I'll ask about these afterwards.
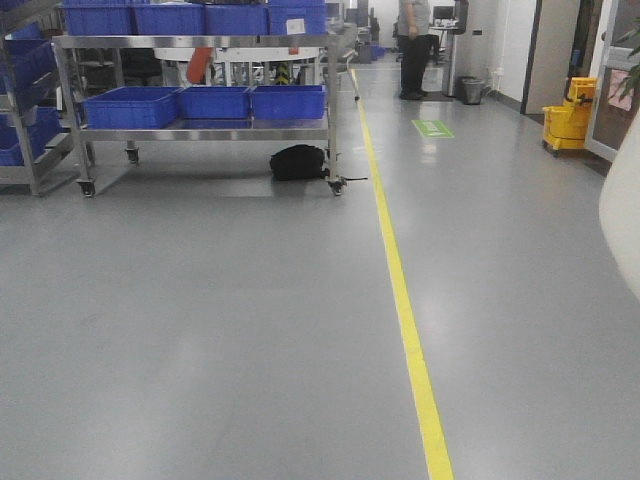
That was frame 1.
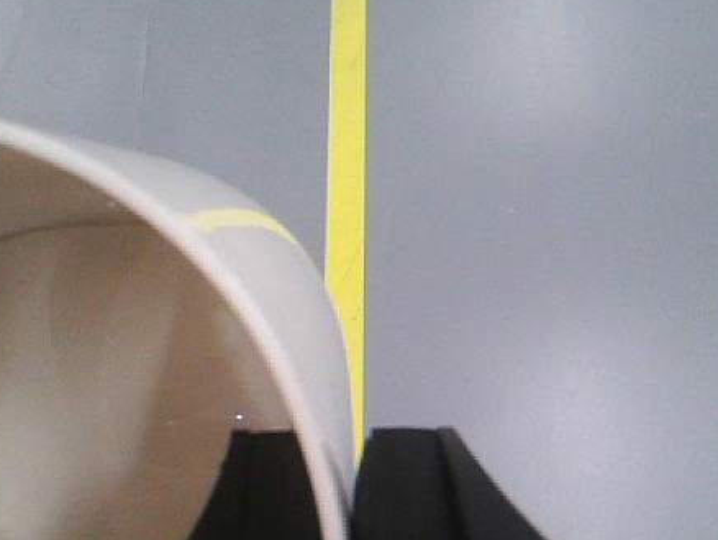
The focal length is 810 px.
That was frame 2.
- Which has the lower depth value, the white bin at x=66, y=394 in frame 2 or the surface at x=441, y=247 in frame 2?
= white bin at x=66, y=394 in frame 2
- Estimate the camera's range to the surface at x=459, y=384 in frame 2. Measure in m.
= 1.16
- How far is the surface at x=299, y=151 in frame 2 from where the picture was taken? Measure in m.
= 1.21
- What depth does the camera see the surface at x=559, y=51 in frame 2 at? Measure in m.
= 1.27
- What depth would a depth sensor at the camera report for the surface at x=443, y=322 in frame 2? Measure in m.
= 1.18
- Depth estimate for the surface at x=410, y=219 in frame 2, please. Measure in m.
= 1.23
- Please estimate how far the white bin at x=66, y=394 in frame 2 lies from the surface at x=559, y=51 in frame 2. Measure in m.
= 1.20
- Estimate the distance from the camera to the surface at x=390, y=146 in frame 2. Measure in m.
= 1.23
